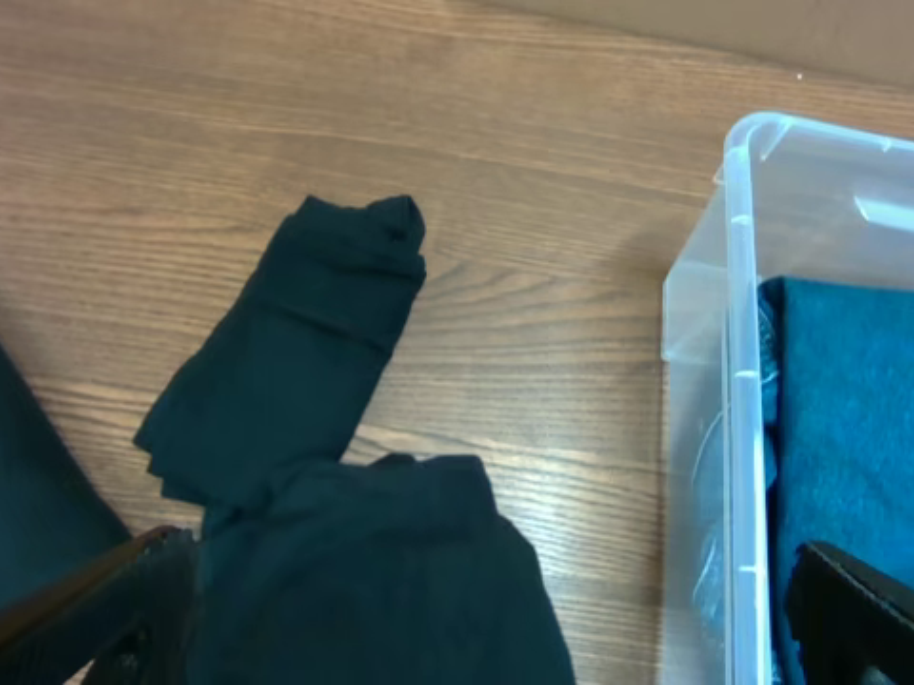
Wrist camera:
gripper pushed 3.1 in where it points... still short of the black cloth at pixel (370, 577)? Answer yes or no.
Yes.
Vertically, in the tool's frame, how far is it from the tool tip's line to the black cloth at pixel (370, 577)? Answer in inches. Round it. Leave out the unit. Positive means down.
6
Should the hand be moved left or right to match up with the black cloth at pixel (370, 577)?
left
